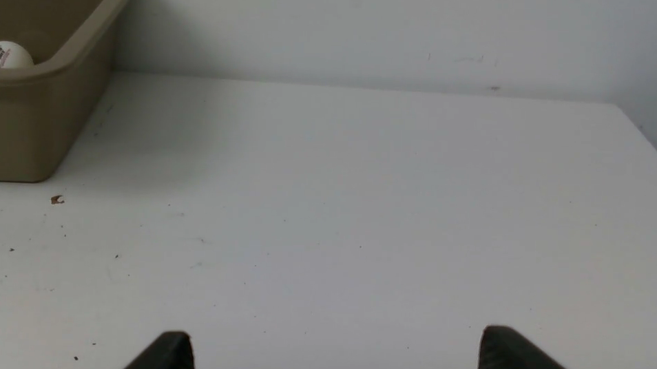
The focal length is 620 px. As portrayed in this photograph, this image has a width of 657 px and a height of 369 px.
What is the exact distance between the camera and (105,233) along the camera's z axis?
379mm

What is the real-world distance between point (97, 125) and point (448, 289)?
299 mm

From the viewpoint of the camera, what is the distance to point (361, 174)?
1.504 feet

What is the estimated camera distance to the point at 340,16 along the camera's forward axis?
55.4 centimetres

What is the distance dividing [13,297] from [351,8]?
35.9 cm

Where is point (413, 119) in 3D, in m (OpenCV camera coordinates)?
(0.073, -0.056, 0.539)

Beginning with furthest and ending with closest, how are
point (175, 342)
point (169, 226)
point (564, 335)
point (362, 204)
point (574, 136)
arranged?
1. point (574, 136)
2. point (362, 204)
3. point (169, 226)
4. point (564, 335)
5. point (175, 342)

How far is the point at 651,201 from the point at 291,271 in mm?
278

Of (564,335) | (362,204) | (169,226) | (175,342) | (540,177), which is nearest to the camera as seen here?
(175,342)

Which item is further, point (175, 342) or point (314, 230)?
point (314, 230)

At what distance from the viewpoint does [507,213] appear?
43.2 cm

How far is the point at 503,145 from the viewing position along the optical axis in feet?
1.684

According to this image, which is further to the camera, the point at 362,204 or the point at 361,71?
the point at 361,71

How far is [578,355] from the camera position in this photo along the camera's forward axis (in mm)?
327

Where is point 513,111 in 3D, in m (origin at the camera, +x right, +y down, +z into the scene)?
(0.166, -0.066, 0.568)

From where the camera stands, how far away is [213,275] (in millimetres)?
355

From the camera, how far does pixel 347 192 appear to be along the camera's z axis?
1.436ft

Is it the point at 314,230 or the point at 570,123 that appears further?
the point at 570,123

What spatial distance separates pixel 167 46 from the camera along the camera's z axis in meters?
0.564

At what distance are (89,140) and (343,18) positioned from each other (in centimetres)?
23.8

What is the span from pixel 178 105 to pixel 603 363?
0.373 metres

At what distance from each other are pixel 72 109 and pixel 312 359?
25.2cm

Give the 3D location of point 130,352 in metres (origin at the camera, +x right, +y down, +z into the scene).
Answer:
(-0.097, 0.083, 0.303)
